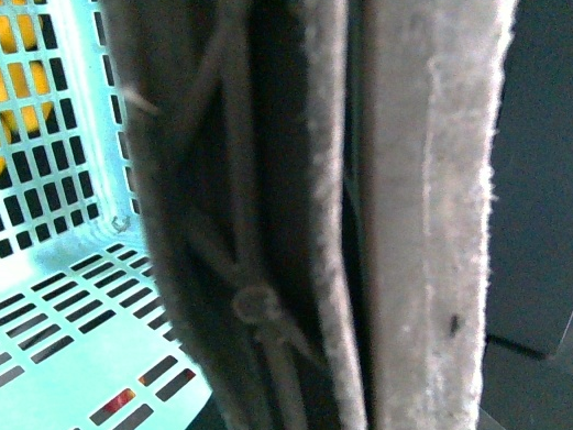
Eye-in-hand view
Q1. Depth comparison between the spot at 4,346 and the spot at 86,51: which is farther?
A1. The spot at 86,51

Q2. How far into the scene is the spot at 10,222, counting from the camera?
A2. Approximately 11.4 inches

Q3. Please tell me the depth of the spot at 107,245 as seen from the camera.
A3. Approximately 13.6 inches

Q4. Say how far the spot at 107,245 is from the spot at 86,51.
A4. Approximately 5.7 inches

Q5. What is the true 3D distance from the spot at 40,311 to the spot at 12,165?
A5. Approximately 3.8 inches

Q6. Range to the spot at 12,165?
A6. Approximately 11.1 inches

Q7. Now find how far the spot at 12,0 is from the spot at 4,346.
A7. Approximately 8.2 inches

Q8. If I'm looking through this camera, how far away is the spot at 40,311?
A8. Approximately 10.9 inches

